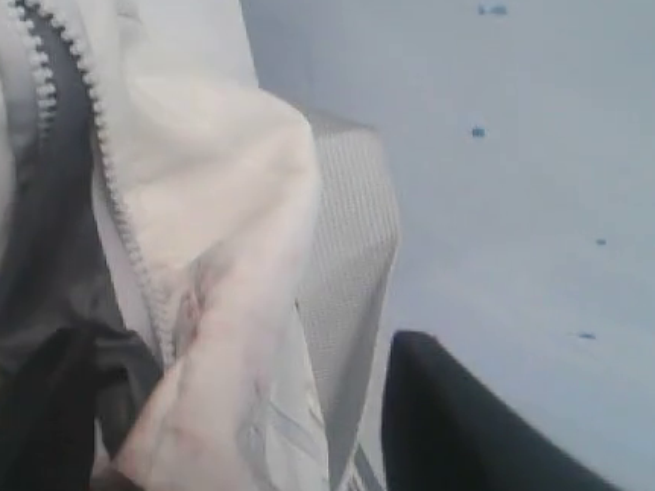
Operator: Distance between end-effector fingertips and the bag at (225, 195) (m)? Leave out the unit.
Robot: 0.076
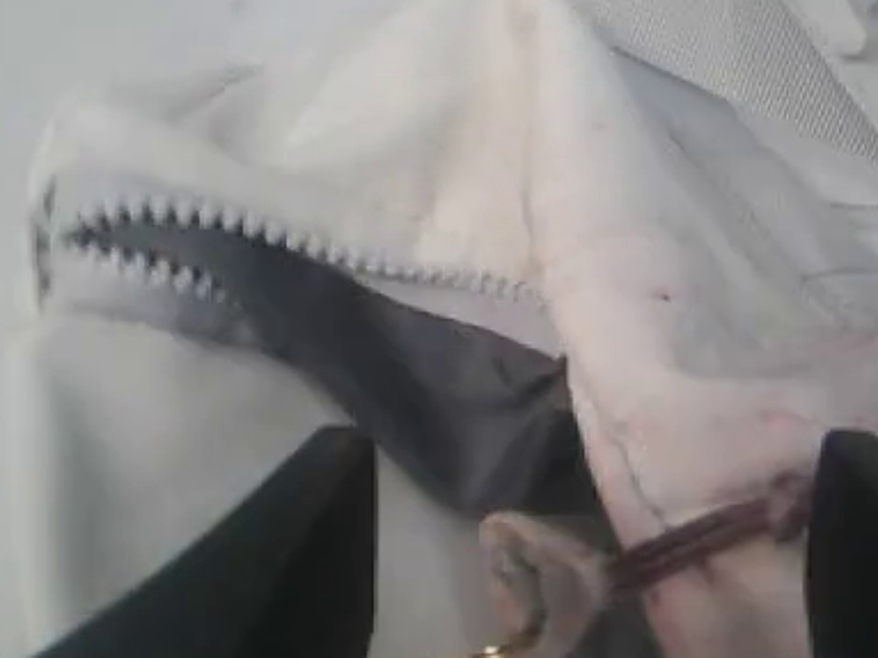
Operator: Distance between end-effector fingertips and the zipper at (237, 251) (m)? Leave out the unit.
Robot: 0.084
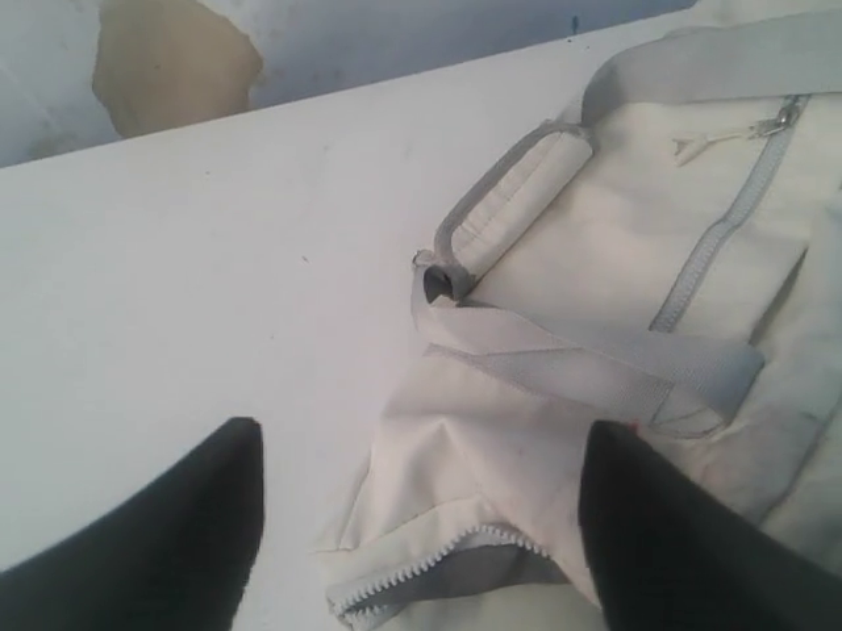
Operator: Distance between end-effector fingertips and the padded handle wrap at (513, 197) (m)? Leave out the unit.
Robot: 0.291
